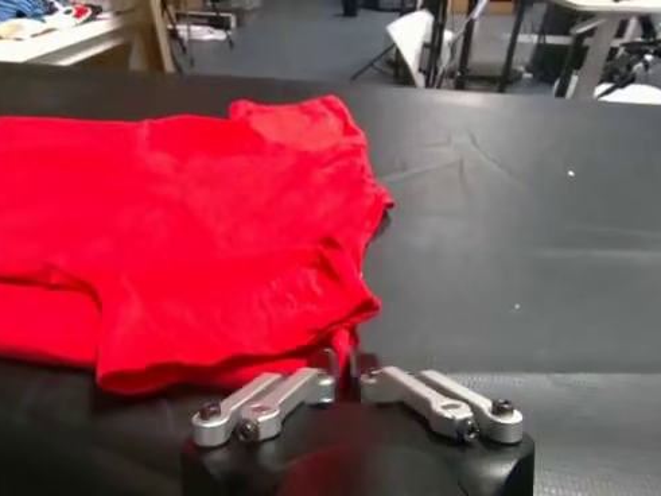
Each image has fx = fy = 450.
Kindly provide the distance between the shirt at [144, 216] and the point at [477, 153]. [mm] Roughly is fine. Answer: 338 mm
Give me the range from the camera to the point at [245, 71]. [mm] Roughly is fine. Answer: 3528 mm
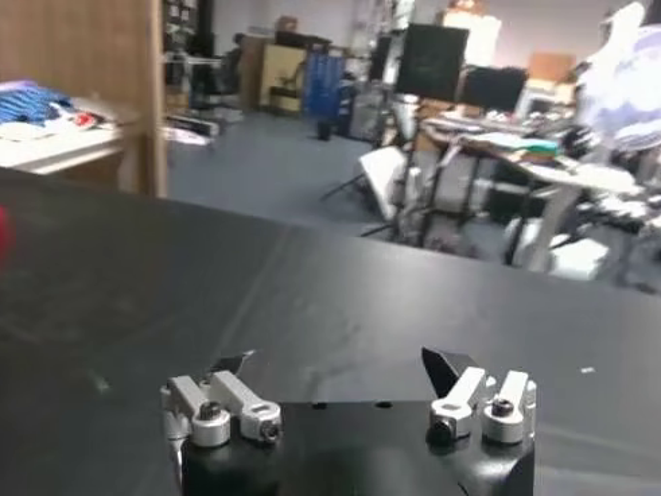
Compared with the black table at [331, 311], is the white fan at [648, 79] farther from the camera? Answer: Yep
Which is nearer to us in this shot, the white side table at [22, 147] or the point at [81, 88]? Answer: The white side table at [22, 147]
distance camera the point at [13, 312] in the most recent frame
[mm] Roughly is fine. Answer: 382 mm
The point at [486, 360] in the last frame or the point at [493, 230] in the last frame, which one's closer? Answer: The point at [486, 360] in the last frame
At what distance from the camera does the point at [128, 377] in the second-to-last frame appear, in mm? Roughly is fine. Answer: 230 mm
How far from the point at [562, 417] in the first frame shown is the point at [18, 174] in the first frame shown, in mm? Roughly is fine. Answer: 453 mm
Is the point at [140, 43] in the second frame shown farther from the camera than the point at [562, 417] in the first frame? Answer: Yep
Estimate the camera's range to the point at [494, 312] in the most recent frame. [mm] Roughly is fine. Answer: 522 mm
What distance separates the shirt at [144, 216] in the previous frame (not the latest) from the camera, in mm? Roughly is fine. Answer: 332 mm
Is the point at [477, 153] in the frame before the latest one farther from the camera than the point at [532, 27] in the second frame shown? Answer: Nope
